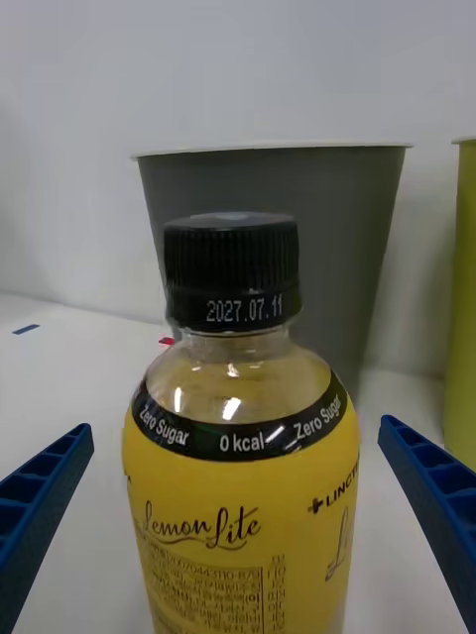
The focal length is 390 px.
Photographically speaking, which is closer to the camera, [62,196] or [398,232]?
[398,232]

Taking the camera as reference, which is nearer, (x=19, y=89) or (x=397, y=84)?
(x=397, y=84)

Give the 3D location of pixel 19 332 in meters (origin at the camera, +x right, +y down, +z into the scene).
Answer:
(-0.327, 0.022, 0.581)

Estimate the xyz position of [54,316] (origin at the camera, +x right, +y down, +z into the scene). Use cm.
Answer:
(-30.1, -0.2, 63.9)

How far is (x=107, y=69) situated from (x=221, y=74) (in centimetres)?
15.5

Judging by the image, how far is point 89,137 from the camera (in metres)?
0.510

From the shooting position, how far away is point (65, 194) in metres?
0.573

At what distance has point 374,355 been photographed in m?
0.443

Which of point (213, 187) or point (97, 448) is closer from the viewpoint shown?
point (213, 187)

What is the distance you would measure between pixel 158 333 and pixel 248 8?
1.273 ft

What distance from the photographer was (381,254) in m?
0.282

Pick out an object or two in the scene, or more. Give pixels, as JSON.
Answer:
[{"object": "ridged black screw cap", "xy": [231, 266]}]

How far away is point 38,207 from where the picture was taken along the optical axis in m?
0.615

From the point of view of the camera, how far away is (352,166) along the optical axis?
0.718ft

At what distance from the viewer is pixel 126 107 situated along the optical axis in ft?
1.527

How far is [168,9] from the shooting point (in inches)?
15.68

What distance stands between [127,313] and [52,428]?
280 mm

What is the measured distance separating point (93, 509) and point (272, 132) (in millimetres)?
376
